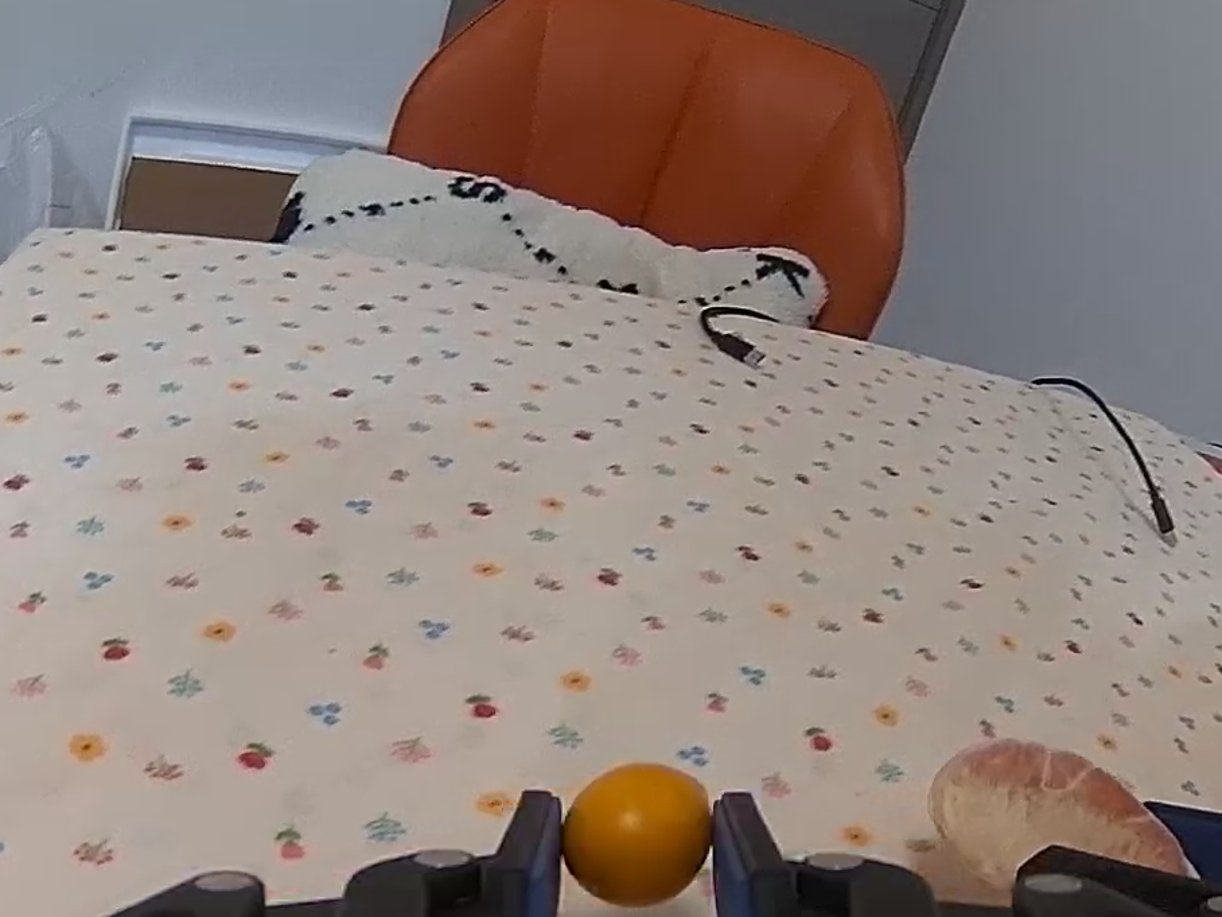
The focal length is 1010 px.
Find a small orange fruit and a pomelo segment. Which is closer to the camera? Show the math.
Small orange fruit: pixel (638, 853), depth ≈ 14.5 cm
Pomelo segment: pixel (1046, 819), depth ≈ 19.2 cm
Depths: 14.5 < 19.2
Closer: small orange fruit
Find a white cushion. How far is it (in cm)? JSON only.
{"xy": [548, 233], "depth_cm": 80.1}
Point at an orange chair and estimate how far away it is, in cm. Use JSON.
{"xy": [669, 139], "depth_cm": 88.1}
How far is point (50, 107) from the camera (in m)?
1.27
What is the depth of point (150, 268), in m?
0.38
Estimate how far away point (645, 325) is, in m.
0.48
